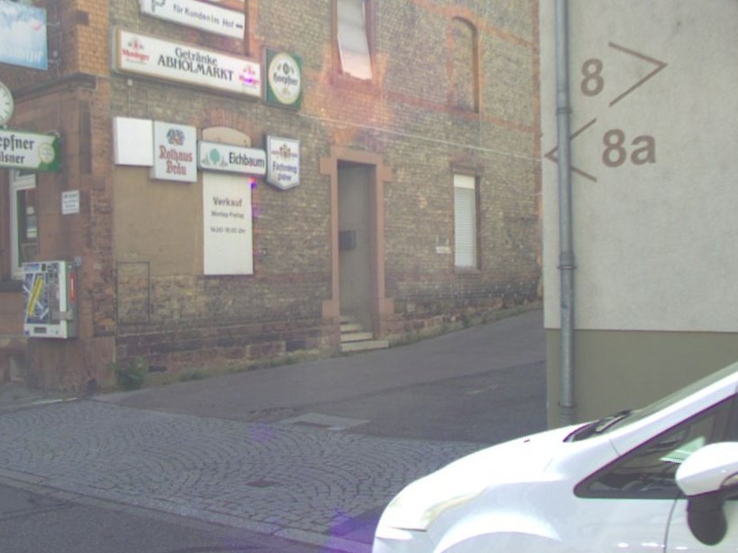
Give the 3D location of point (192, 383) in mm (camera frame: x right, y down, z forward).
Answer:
(-2658, 1557, 13106)

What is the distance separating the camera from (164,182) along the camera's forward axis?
12.7 m

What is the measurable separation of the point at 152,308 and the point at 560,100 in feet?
23.0

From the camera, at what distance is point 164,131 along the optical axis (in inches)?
497

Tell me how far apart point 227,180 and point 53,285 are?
346cm

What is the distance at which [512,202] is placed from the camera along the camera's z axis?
2150 centimetres

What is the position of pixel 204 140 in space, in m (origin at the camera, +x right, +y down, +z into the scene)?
(-2.53, -2.03, 13.45)

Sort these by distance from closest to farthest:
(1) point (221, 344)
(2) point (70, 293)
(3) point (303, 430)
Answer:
(3) point (303, 430)
(2) point (70, 293)
(1) point (221, 344)

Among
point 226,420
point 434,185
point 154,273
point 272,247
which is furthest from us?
point 434,185

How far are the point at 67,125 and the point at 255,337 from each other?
14.8ft

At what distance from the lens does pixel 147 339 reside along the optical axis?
1248 centimetres

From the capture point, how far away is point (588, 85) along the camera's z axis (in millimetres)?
7603

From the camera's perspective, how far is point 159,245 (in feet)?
41.5

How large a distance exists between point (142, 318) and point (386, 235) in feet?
20.7

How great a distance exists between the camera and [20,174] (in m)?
13.1

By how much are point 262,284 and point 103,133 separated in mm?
3819

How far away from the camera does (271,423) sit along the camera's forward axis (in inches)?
386

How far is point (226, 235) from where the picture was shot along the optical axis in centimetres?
1381

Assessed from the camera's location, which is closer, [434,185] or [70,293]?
[70,293]

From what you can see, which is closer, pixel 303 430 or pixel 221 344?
pixel 303 430

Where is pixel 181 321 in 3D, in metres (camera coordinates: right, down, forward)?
(-2.80, 0.66, 13.02)

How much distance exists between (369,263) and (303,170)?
2680 mm

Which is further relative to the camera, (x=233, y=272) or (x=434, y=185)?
(x=434, y=185)
